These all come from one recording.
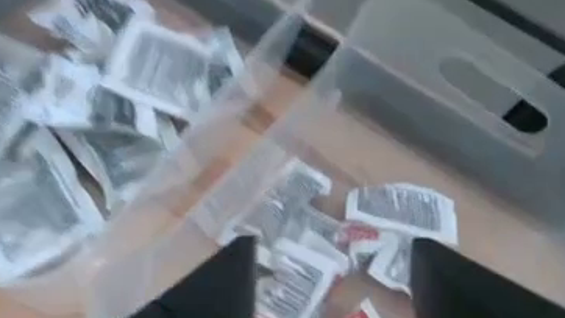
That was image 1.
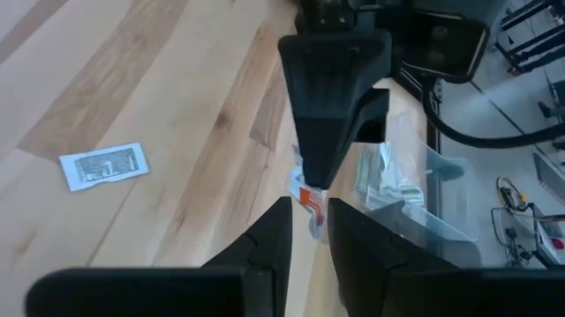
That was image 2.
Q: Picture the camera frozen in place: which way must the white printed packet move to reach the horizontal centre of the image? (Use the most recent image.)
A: right
